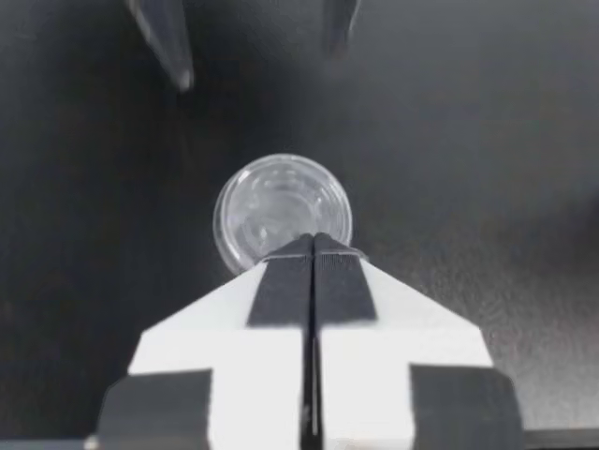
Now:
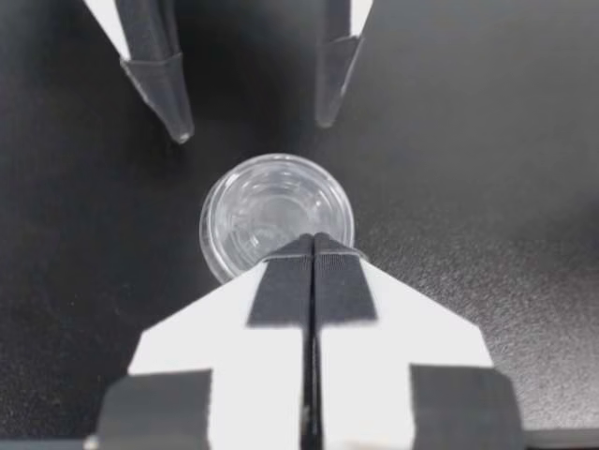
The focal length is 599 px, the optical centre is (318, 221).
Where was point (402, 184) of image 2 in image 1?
[396, 186]
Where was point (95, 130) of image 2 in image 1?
[119, 135]
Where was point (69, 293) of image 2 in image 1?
[96, 281]
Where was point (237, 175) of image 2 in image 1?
[248, 173]
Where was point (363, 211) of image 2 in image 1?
[360, 210]
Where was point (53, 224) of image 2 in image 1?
[82, 219]
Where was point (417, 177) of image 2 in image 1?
[409, 181]
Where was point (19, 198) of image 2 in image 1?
[51, 195]
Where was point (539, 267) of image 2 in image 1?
[520, 263]
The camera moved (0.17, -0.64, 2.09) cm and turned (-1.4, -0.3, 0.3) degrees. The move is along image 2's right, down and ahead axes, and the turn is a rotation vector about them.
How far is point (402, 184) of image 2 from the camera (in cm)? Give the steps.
In image 1: (396, 186)
Lens distortion: small
Without the rotation = (396, 186) rotated by (1.4, 0.3, -0.3) degrees = (399, 171)
Parallax in y = 171 − 184 = -13 px
Pixels from centre = 171 − 221 = -50 px
Depth = (focal length × move down − pixels from centre × move ahead) ÷ parallax = (599 × (-0.64) − (-50) × 2.09) ÷ (-13) = (-383.36 − (-104.5)) ÷ (-13) = -278.86 ÷ (-13) = 21.5 cm
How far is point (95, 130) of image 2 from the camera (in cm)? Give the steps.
In image 1: (119, 135)
Lens distortion: small
Without the rotation = (119, 135) rotated by (1.4, 0.3, -0.3) degrees = (121, 121)
Parallax in x = 121 − 95 = 26 px
Pixels from centre = 121 − 318 = -197 px
Depth = (focal length × move right − pixels from centre × move ahead) ÷ parallax = (599 × 0.17 − (-197) × 2.09) ÷ 26 = (101.83 − (-411.73)) ÷ 26 = 513.56 ÷ 26 = 19.8 cm
